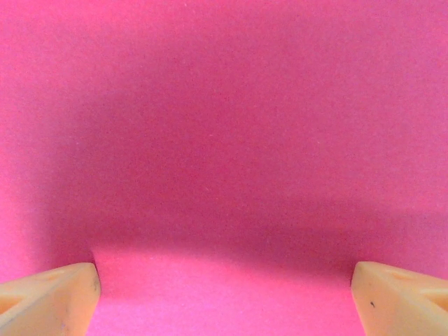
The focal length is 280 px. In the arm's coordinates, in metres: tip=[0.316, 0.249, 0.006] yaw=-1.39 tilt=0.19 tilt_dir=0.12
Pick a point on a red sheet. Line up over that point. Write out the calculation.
Red sheet: at (225, 152)
Going straight down, the gripper lands at: (226, 274)
Error right in the picture ≈ 0.000 m
Error up in the picture ≈ 0.044 m
Picture right, in the arm's axes = (cos(yaw), sin(yaw)) = (cos(-1.39), sin(-1.39)) = (0.180, -0.984)
Picture up, in the arm's axes = (-sin(yaw), cos(yaw)) = (0.984, 0.180)
Move = error right × picture right + error up × picture up = 0.000 × (0.180, -0.984) + 0.044 × (0.984, 0.180) = (0.043, 0.008) m
Goal = tip + move = (0.316, 0.249) + (0.043, 0.008) = (0.359, 0.257) m
Distance to move = √(0.043² + 0.008²) = 0.044 m
Lined up to begin with (within 0.02 m)? 0.044 ≥ 0.02, so no
